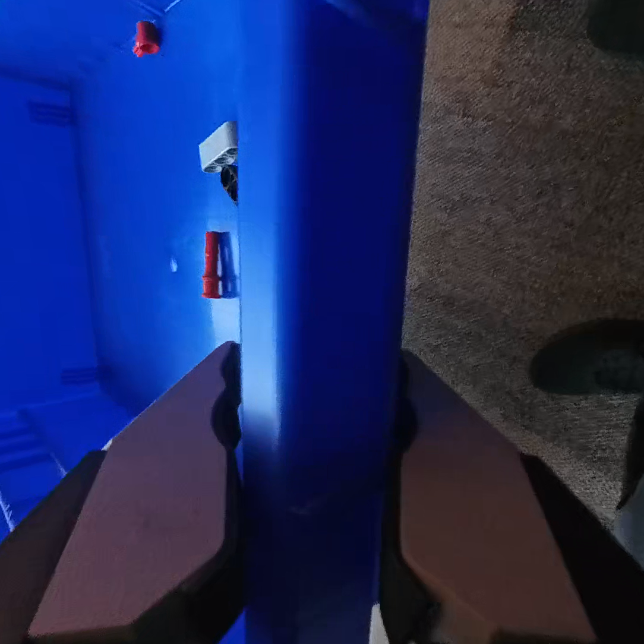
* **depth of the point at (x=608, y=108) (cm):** 74
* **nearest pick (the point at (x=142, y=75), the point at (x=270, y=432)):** point at (x=270, y=432)
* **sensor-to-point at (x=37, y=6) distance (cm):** 22
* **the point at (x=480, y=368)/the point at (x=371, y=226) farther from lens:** point at (x=480, y=368)
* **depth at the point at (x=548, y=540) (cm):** 7
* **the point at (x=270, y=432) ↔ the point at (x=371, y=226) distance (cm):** 4
